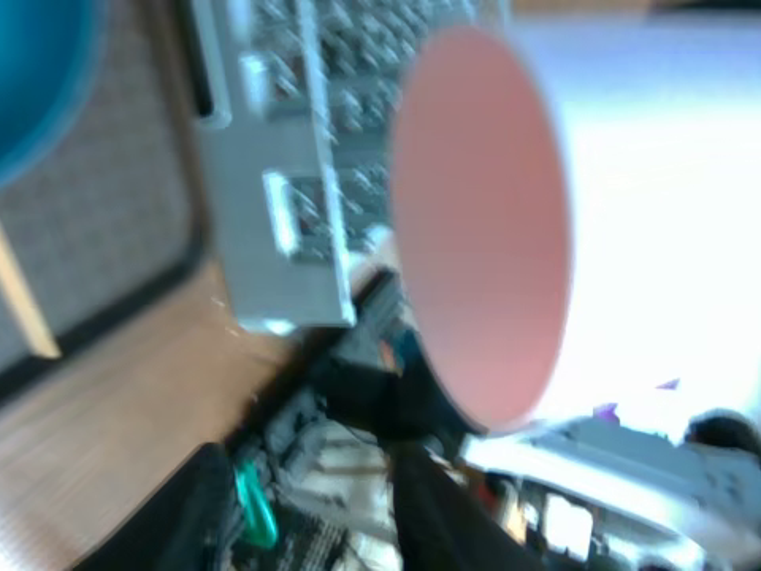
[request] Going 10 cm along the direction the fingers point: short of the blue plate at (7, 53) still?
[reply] Yes.
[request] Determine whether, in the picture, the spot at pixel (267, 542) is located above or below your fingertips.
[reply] Below.
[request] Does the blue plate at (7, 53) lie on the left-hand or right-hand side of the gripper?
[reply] Left.
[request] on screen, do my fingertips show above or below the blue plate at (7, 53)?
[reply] Below.
